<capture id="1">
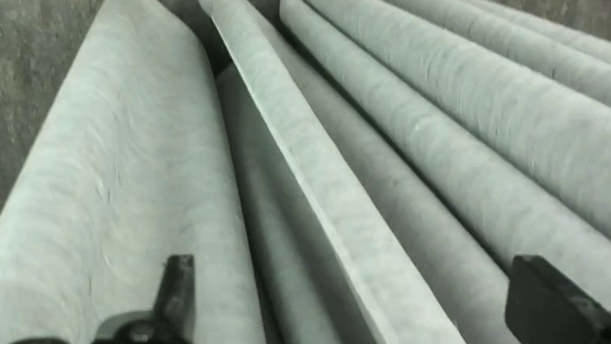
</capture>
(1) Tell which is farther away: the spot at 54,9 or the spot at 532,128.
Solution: spot at 54,9
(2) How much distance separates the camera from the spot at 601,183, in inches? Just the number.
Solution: 14.6
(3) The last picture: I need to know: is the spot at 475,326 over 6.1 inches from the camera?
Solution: Yep
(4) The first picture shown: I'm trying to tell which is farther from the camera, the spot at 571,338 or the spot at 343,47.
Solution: spot at 343,47
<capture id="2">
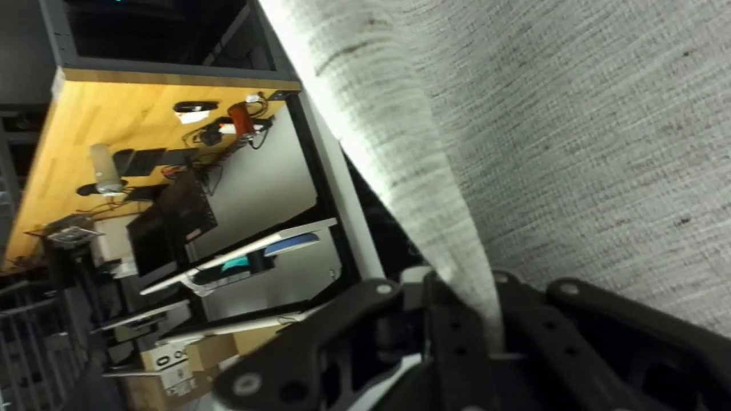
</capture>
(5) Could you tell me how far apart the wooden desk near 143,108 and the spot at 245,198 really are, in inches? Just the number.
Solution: 38.0
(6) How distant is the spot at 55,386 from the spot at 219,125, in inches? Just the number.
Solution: 143.1
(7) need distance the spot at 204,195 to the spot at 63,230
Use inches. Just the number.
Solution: 60.9
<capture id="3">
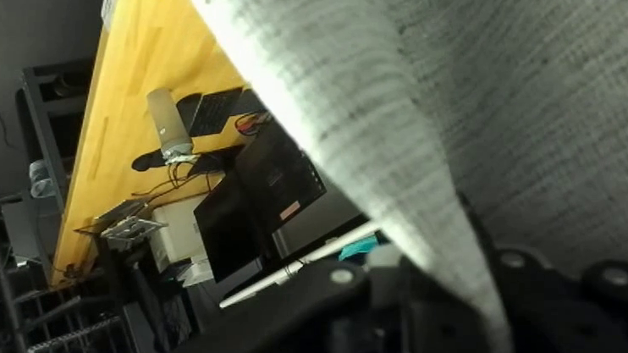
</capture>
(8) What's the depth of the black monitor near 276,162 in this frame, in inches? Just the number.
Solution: 93.1
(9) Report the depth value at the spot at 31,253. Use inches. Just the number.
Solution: 163.0
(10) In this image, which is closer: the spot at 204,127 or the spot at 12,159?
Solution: spot at 204,127
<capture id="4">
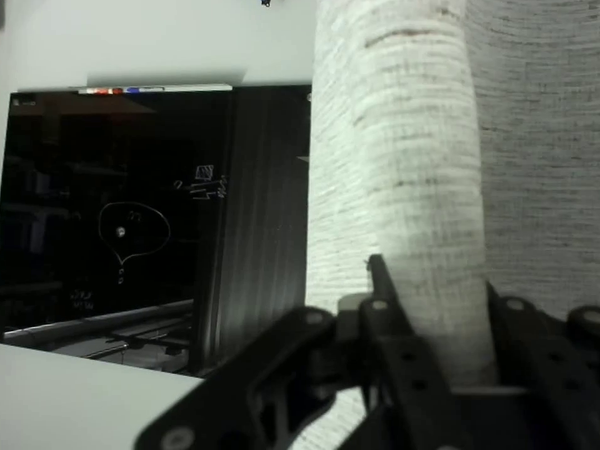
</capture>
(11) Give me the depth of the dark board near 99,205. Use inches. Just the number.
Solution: 65.8
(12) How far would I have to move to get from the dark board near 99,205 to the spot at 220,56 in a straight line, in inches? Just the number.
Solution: 26.5
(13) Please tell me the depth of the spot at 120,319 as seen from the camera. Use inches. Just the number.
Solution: 63.3
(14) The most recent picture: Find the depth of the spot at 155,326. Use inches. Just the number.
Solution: 61.4
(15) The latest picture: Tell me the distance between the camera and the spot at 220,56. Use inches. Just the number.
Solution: 61.9
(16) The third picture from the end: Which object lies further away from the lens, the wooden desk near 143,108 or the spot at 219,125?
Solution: spot at 219,125
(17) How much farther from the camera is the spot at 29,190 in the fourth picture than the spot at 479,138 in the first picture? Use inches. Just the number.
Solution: 51.3
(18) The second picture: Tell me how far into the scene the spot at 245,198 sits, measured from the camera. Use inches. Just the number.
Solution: 100.6
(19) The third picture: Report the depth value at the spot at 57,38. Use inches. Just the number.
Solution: 120.1
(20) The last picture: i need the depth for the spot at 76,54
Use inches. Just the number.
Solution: 70.0
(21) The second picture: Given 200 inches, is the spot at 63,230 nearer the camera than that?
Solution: Yep
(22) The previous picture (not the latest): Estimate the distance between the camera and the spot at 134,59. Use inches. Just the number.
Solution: 67.1
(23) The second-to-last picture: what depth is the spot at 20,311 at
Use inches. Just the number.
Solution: 173.3
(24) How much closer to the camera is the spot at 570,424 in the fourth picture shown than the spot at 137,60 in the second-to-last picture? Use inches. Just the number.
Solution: 64.9
